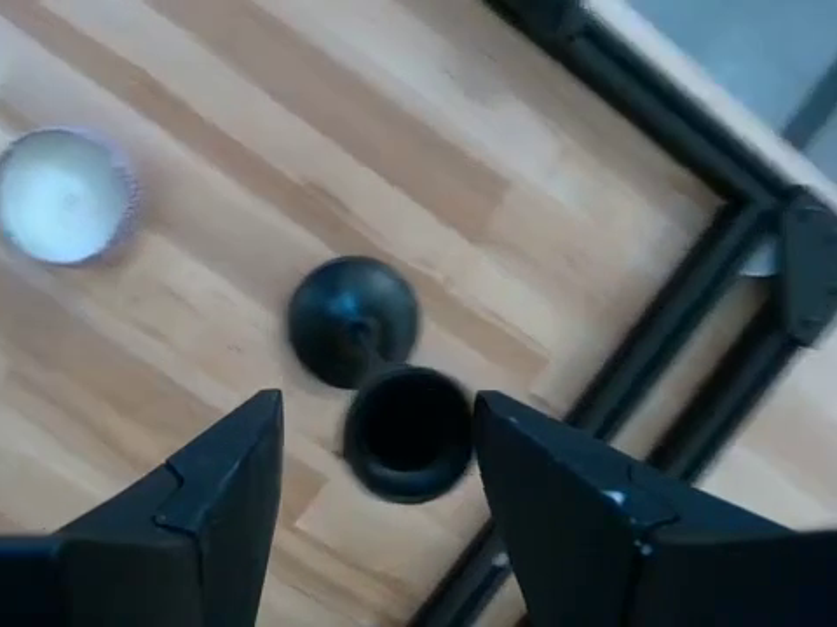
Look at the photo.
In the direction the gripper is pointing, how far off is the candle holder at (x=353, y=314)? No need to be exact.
About 17 cm.
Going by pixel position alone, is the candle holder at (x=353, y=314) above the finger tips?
Yes.
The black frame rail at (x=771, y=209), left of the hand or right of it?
Right, no doubt.
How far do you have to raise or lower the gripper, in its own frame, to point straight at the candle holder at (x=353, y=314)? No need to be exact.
It's 4 cm down.
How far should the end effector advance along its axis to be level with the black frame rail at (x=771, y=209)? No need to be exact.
19 cm forward.
